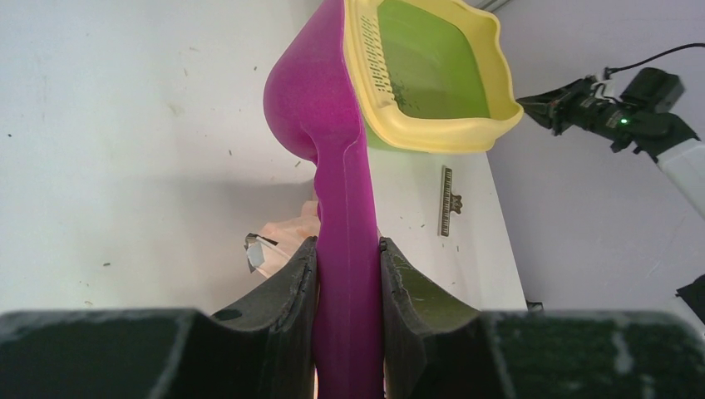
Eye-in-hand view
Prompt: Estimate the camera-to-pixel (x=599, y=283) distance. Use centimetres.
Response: about 76.3 centimeters

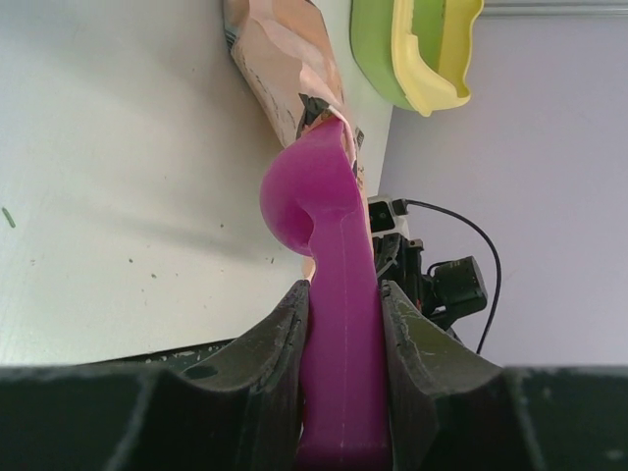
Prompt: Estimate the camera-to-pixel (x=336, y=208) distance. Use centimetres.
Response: about 16.7 centimeters

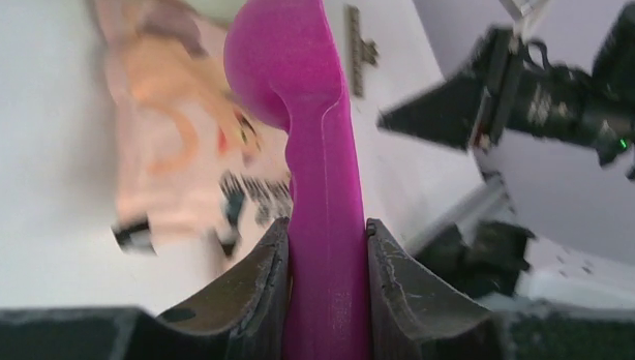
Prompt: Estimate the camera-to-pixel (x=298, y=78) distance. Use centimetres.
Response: about 15.6 centimeters

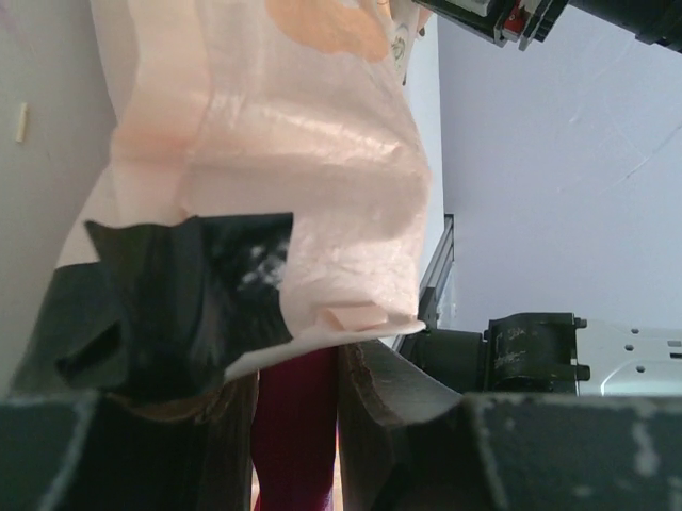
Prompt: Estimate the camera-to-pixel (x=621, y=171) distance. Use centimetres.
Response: about 63.1 centimeters

